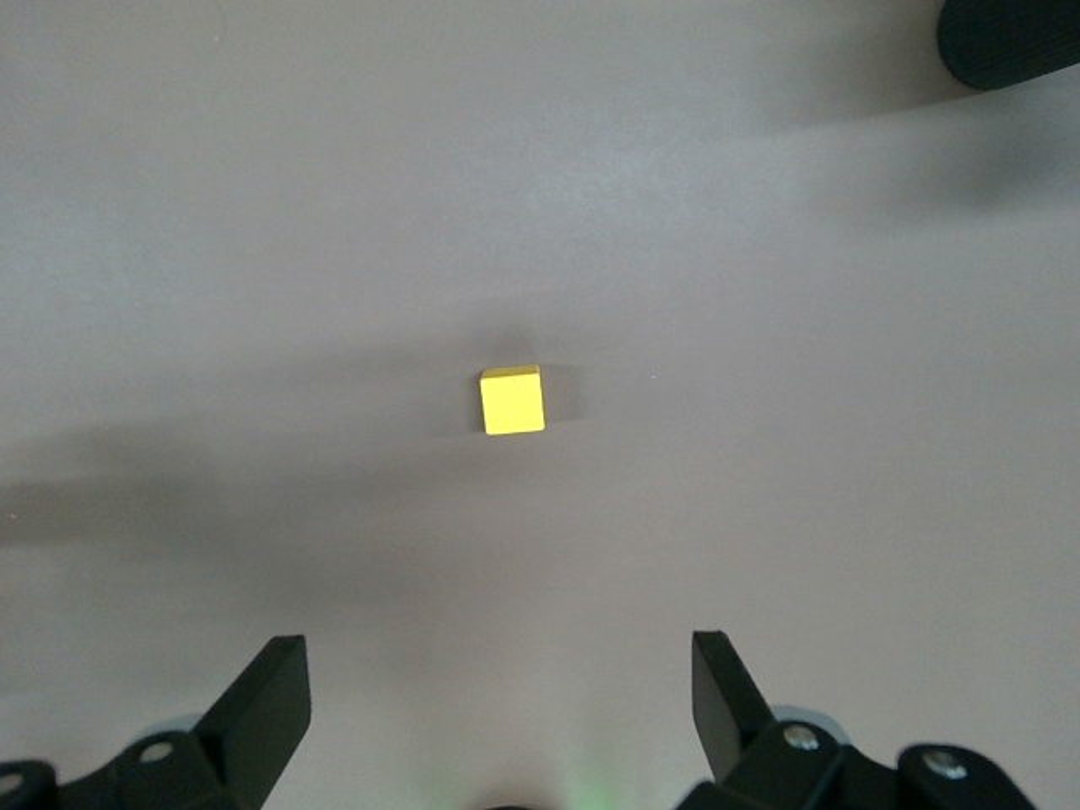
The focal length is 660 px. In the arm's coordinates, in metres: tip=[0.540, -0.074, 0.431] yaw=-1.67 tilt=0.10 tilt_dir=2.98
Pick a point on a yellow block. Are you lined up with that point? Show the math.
Yellow block: pixel (512, 395)
Where the gripper would land: (528, 380)
Gap right in the picture ≈ -0.014 m
Gap up in the picture ≈ -0.012 m
Picture right, in the arm's axes = (cos(yaw), sin(yaw)) = (cos(-1.67), sin(-1.67)) = (-0.099, -0.995)
Picture up, in the arm's axes = (-sin(yaw), cos(yaw)) = (0.995, -0.099)
Move = gap right × picture right + gap up × picture up = -0.014 × (-0.099, -0.995) + (-0.012) × (0.995, -0.099) = (-0.011, 0.015) m
Target = tip + move = (0.540, -0.074) + (-0.011, 0.015) = (0.529, -0.059) m
Distance to move = √((-0.011)² + 0.015²) = 0.019 m
Lined up (within 0.02 m)? 0.019 < 0.02, so yes
